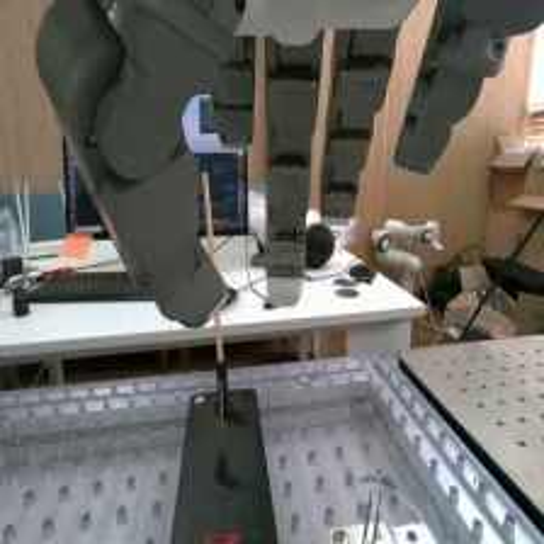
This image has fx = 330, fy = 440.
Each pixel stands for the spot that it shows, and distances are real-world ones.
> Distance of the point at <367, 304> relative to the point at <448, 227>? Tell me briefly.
About 2521 mm.
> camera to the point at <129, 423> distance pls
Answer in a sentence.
I'd estimate 316 mm.
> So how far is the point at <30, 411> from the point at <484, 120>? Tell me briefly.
Around 3401 mm, point to point.
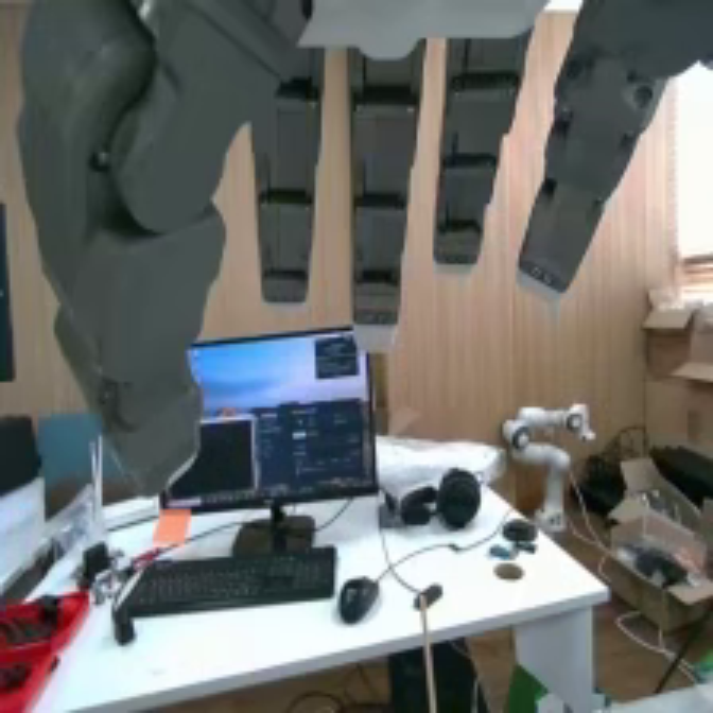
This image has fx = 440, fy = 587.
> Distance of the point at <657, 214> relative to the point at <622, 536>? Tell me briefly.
About 1921 mm.
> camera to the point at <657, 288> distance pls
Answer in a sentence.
I'd estimate 3078 mm.
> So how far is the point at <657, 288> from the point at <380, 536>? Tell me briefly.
Around 2963 mm, point to point.
